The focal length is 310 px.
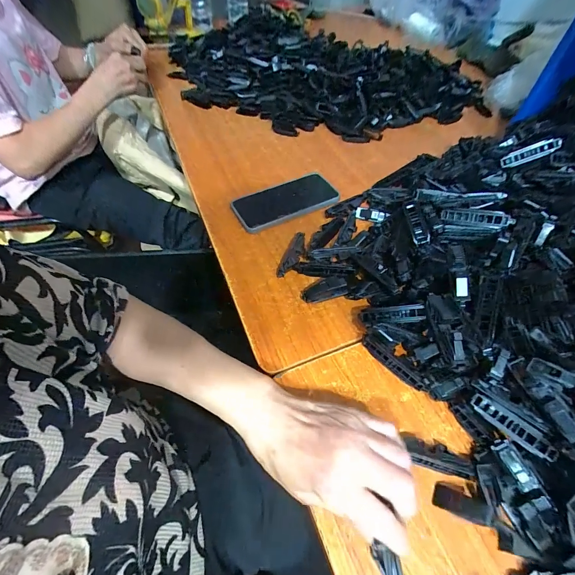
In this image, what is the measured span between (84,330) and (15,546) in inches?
6.29

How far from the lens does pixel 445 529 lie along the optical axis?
0.259 metres

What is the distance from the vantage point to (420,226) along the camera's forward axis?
0.413 meters

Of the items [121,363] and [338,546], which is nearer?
[338,546]

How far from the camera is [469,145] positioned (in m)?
0.554

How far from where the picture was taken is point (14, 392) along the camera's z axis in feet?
0.597

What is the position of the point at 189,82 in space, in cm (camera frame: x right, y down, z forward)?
(-23.5, -49.0, 74.1)

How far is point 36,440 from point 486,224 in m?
0.475

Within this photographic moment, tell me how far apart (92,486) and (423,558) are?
257 millimetres

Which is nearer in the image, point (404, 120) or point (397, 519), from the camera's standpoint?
point (397, 519)

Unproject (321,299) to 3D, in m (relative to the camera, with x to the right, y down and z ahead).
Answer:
(0.042, 0.016, 0.388)

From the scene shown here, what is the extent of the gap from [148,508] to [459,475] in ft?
0.862

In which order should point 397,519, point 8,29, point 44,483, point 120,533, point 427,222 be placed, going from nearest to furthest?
point 44,483
point 120,533
point 397,519
point 427,222
point 8,29

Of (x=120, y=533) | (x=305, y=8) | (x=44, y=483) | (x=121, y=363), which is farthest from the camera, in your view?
(x=305, y=8)

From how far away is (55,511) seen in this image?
0.177 meters

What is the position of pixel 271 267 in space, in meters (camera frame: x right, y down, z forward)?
(-0.021, -0.027, 0.420)

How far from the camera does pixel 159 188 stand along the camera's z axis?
869 millimetres

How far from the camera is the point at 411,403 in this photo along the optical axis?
12.50 inches

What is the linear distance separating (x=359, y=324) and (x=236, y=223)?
234 millimetres

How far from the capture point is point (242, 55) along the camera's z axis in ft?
2.241

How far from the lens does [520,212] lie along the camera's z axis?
15.08 inches

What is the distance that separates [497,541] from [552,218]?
33.8 cm
